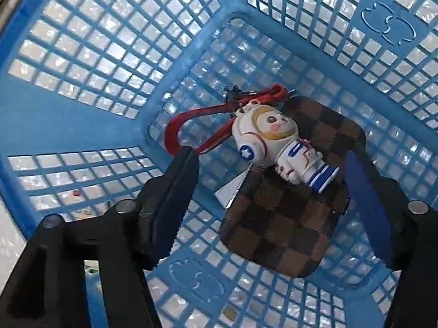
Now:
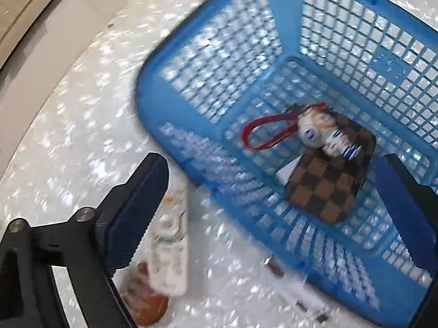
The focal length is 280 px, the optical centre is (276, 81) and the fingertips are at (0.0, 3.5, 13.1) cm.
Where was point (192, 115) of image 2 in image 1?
[87, 116]
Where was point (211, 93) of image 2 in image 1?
[112, 78]
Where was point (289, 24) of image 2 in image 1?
out of view
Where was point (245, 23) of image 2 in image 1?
out of view
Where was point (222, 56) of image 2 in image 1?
[115, 23]
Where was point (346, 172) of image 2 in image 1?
[316, 200]
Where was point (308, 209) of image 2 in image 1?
[257, 260]
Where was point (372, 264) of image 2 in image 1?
[355, 307]
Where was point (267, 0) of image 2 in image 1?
out of view
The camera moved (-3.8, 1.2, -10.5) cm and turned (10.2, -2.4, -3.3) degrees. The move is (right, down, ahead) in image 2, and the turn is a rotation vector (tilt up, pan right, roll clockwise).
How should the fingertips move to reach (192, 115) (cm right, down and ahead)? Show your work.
Match in image 1: (87, 116)
Lens distortion: too large to triangulate
Depth by eye ≈ 24.4 cm
Right of the camera ≈ -7.6 cm
Down from the camera ≈ 3.1 cm
Offset = (right, down, depth) − fingertips = (-7.6, 3.1, 24.4) − (0.0, 3.5, 13.1) = (-7.6, -0.4, 11.3) cm
Would closing now pinch that exact spot? no
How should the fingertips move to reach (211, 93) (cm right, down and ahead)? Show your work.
Match in image 1: (112, 78)
Lens distortion: too large to triangulate
Depth by eye ≈ 26.0 cm
Right of the camera ≈ -6.2 cm
Down from the camera ≈ 1.1 cm
Offset = (right, down, depth) − fingertips = (-6.2, 1.1, 26.0) − (0.0, 3.5, 13.1) = (-6.2, -2.4, 12.9) cm
Would closing now pinch that exact spot? no
